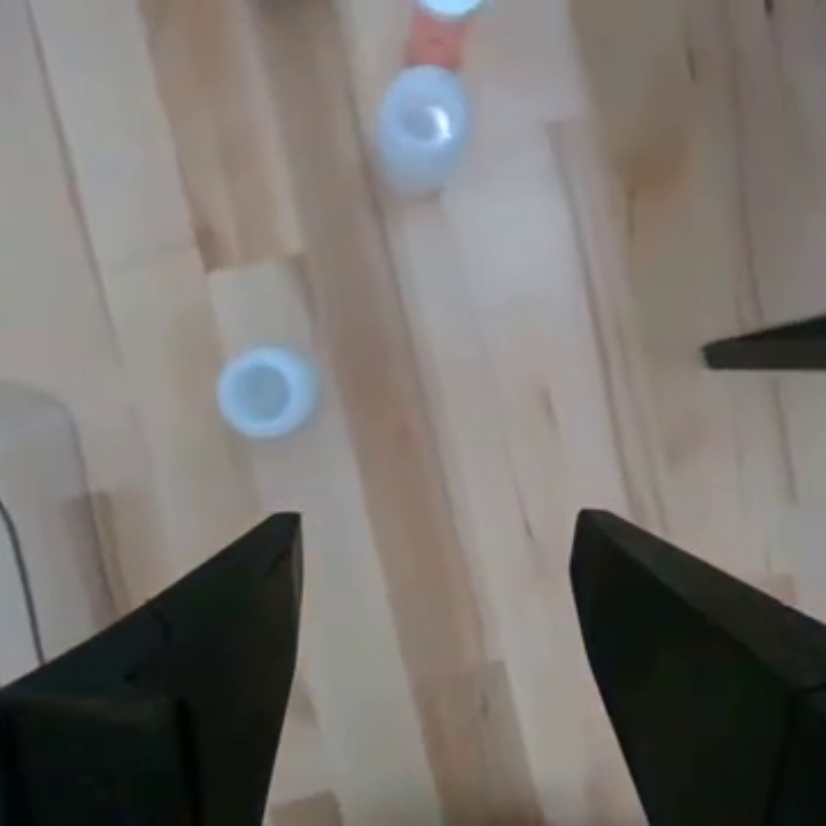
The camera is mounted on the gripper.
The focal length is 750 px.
Say how far the tool tip is from the white bottle near (423,129).
a. 37 mm b. 191 mm c. 111 mm d. 64 mm
Answer:
b
What is the depth gap between the gripper fingertips and the small orange bottle near (439,37), along the approach direction only?
a. 448 mm b. 209 mm c. 958 mm
Answer:
b
For alignment with the white cap near (265,386), is a rightward move of the end effector required?
a. Yes b. No
Answer:
b
